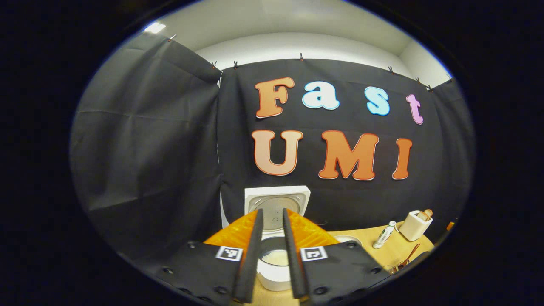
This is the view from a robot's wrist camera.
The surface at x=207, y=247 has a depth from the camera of 65 mm.
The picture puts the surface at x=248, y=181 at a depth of 920 mm.
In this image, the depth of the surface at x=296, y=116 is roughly 783 mm.
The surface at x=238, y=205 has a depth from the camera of 927 mm.
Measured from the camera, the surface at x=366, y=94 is 640 mm away.
